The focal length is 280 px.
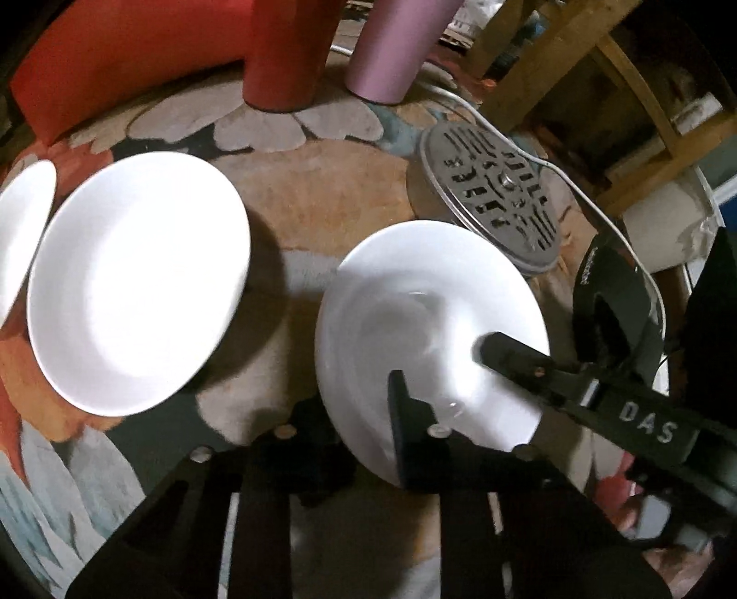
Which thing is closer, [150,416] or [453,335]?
[150,416]

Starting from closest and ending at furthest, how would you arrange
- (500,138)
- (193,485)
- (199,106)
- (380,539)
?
(193,485) → (380,539) → (199,106) → (500,138)

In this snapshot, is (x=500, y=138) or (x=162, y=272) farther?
(x=500, y=138)

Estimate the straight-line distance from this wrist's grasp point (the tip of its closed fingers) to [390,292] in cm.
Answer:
4.3

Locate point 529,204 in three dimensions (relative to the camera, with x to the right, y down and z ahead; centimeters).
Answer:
(12.2, -7.7, 18.1)

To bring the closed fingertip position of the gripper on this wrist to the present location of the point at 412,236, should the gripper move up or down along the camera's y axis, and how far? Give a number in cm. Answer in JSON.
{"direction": "up", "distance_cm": 6.5}

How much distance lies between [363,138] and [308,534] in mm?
261

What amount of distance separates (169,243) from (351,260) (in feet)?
0.282

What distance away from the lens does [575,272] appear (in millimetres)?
245

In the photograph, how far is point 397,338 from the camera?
142mm

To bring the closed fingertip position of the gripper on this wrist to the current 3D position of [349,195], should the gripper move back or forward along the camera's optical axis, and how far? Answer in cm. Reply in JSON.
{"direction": "forward", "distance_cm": 4.0}

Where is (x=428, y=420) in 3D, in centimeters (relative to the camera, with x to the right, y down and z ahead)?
(2.0, 3.7, 8.5)

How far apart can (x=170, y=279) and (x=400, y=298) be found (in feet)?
0.370

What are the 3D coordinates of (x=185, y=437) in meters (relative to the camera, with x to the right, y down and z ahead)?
(-0.087, 0.062, 0.104)

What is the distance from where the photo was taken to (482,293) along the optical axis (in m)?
0.137

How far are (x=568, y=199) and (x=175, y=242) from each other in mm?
417

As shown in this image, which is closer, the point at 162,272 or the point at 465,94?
the point at 162,272

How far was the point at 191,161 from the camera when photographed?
0.093 metres

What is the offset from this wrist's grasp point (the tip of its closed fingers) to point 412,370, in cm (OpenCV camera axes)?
(2.3, -0.2, 1.1)

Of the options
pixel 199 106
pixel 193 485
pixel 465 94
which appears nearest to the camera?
pixel 193 485

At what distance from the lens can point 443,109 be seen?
0.243 metres

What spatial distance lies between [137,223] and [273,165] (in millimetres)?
94

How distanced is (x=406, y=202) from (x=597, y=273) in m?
0.212

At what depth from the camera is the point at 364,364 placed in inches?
5.17

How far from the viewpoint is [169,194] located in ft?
0.317

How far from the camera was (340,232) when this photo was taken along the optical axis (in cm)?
16.1

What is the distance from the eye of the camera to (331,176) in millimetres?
171
